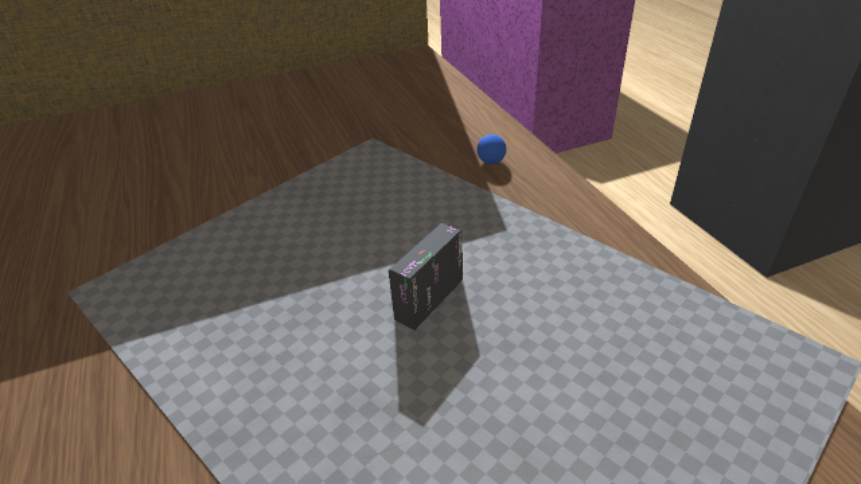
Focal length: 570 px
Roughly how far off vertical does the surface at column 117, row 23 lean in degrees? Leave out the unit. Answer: 0
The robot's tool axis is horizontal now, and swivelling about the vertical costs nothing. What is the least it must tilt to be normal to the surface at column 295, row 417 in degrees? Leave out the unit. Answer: 90
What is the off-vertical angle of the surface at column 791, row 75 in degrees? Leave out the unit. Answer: 0
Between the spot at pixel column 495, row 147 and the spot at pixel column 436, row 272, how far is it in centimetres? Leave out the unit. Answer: 19.4
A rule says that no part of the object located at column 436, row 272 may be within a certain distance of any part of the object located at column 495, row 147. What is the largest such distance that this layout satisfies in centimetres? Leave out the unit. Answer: 15.3
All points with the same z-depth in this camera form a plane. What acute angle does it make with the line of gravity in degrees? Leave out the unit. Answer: 39
